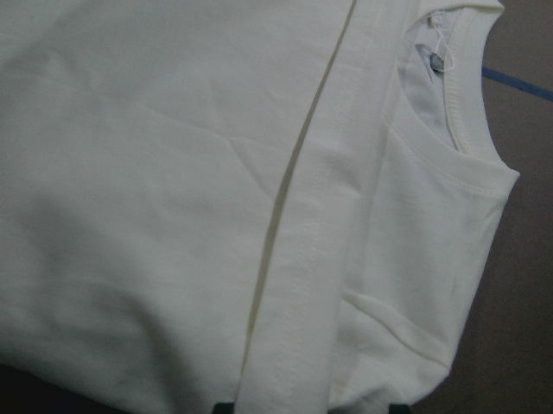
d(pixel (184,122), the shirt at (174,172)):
1.4 inches.
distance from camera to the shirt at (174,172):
8.4 inches.
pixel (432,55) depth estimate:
11.4 inches.
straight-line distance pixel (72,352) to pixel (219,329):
2.4 inches.
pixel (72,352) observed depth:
6.6 inches.
